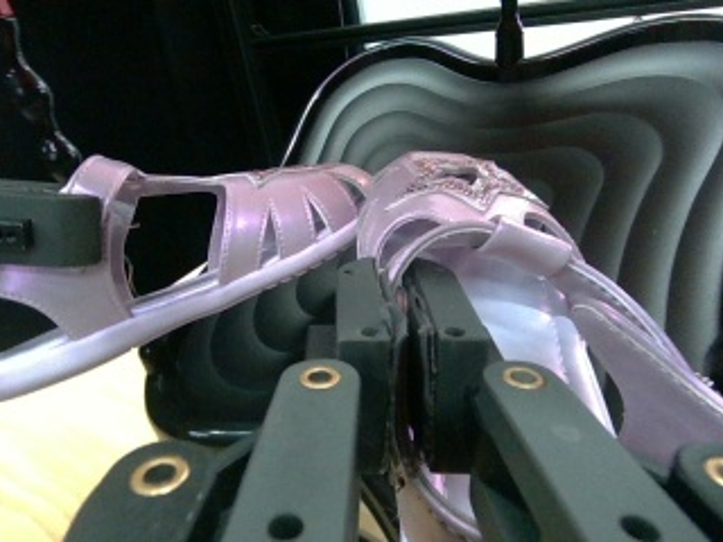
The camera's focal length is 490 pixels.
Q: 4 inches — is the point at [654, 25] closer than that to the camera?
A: Nope
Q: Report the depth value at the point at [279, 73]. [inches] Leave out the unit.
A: 54.3
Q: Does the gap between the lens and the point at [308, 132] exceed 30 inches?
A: Nope
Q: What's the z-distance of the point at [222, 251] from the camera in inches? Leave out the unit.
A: 7.6
